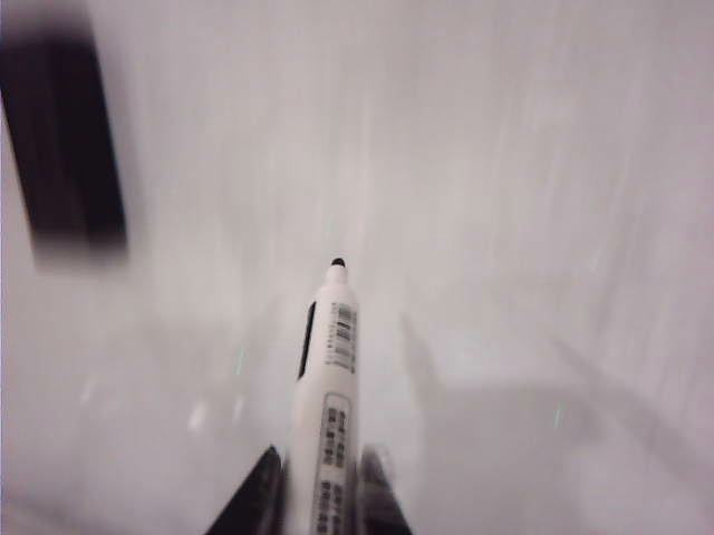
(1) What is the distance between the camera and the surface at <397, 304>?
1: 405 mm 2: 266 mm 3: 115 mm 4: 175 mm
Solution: 2
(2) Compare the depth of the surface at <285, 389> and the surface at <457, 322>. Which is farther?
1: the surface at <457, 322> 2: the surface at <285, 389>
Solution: 2
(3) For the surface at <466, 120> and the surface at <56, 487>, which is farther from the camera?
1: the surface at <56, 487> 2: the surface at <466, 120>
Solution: 1
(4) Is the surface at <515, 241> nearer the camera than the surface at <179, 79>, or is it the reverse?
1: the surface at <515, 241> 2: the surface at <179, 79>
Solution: 1
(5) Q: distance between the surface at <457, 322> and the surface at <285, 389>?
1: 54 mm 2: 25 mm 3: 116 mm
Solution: 3
